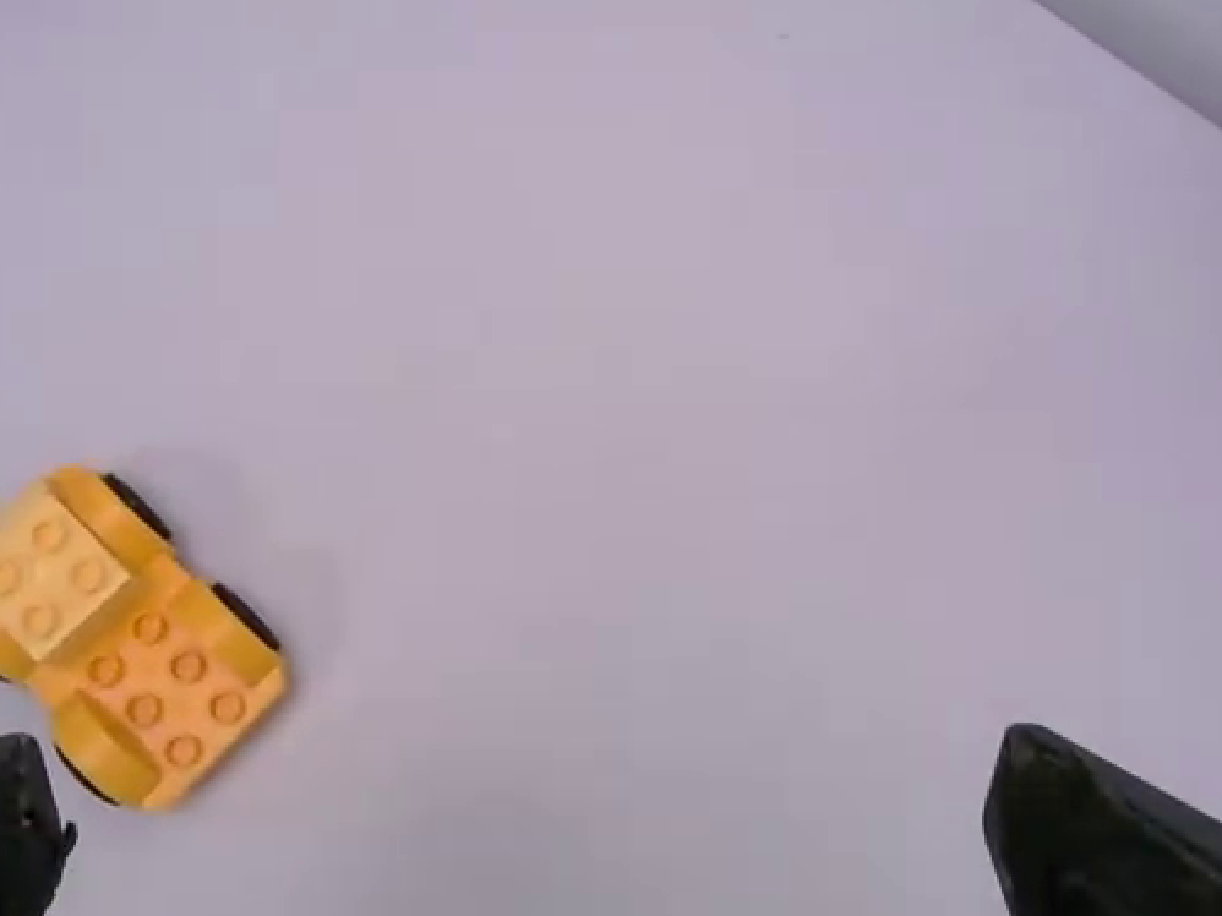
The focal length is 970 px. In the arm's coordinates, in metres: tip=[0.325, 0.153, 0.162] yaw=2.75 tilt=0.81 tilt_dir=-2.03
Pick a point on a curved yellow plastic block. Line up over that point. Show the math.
Curved yellow plastic block: at (69, 596)
Where the gripper would land: (480, 788)
Offset right in the image: about -0.110 m
Offset up in the image: about 0.048 m
Image right, in the arm's axes = (cos(yaw), sin(yaw)) = (cos(2.75), sin(2.75)) = (-0.924, 0.382)
Image up, in the arm's axes = (-sin(yaw), cos(yaw)) = (-0.382, -0.924)
Move = offset right * image right + offset up * image up = -0.110 * (-0.924, 0.382) + 0.048 * (-0.382, -0.924) = (0.083, -0.086) m
New position = tip + move = (0.325, 0.153) + (0.083, -0.086) = (0.408, 0.067) m
Length of the move = sqrt(0.083^2 + (-0.086)^2) = 0.120 m
Lined up before the move (within 0.02 m)? 0.120 >= 0.02, so no
